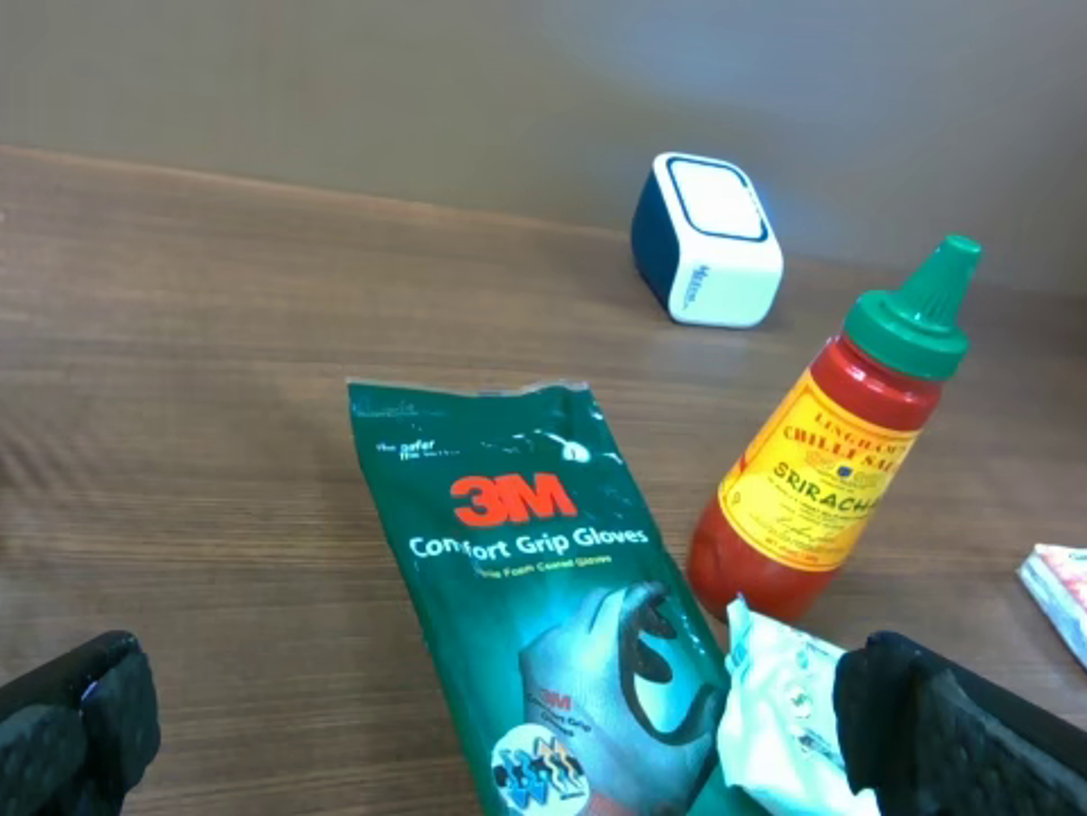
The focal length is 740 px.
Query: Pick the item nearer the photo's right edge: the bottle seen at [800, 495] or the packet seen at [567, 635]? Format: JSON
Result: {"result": "the bottle"}
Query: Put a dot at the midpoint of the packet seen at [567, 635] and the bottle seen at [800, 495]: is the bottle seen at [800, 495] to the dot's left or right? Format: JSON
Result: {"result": "right"}
